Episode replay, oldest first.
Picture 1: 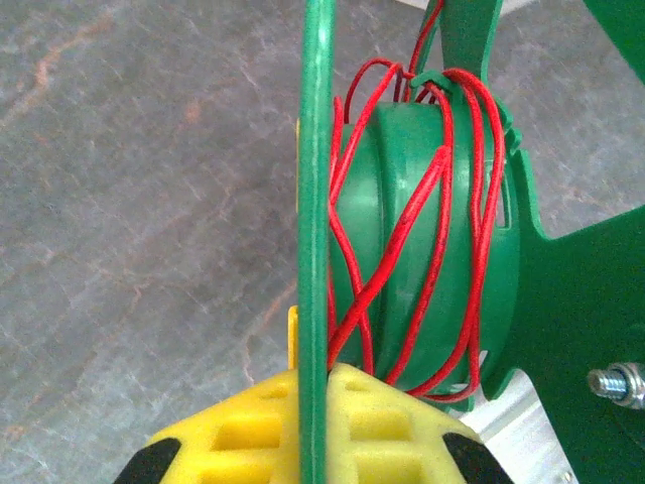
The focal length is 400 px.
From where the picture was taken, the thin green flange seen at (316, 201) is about 2.1 in away.
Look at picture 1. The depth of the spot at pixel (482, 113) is 5.0 in.
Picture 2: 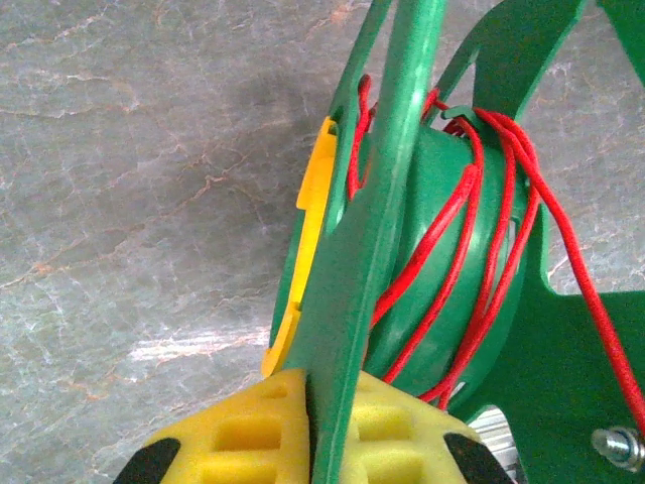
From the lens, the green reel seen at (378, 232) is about 2.2 in away.
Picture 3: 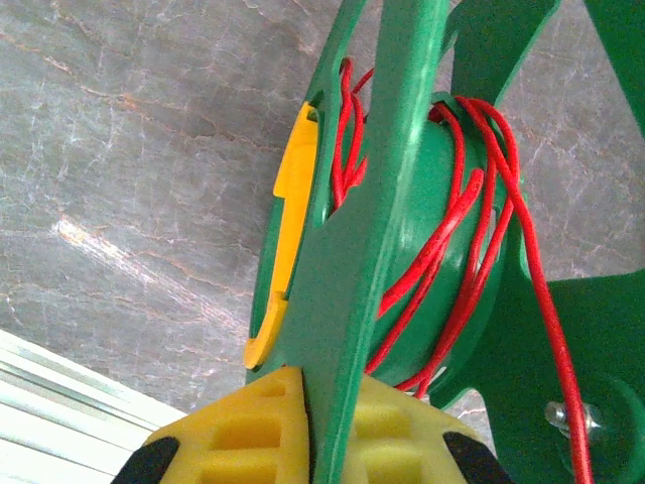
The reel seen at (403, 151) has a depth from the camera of 2.0 in.
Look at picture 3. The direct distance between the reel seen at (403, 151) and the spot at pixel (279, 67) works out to 9.7 in.
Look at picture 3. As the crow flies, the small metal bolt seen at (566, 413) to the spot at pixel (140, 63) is 10.9 in.
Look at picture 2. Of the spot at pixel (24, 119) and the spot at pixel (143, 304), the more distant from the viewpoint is the spot at pixel (143, 304).
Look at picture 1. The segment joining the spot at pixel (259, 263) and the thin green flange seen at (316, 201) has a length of 11.4 in.
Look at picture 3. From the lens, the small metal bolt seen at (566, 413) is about 4.0 in away.
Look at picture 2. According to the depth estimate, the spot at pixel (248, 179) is 11.4 in from the camera.
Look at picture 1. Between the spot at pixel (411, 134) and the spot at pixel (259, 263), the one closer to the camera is the spot at pixel (411, 134).
